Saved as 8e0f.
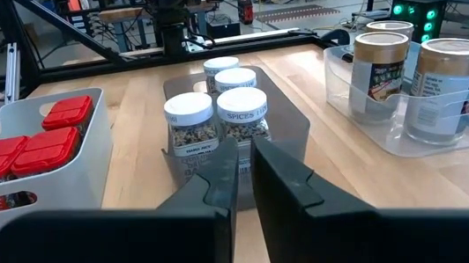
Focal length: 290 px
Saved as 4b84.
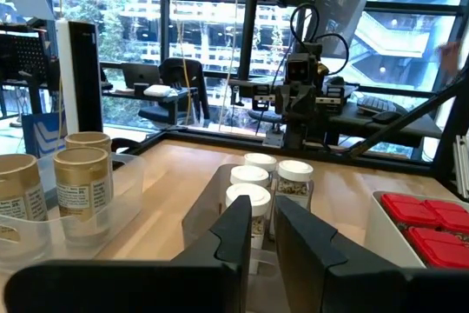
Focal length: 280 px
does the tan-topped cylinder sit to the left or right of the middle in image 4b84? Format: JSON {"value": "left"}
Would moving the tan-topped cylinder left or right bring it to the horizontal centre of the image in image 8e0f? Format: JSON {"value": "left"}
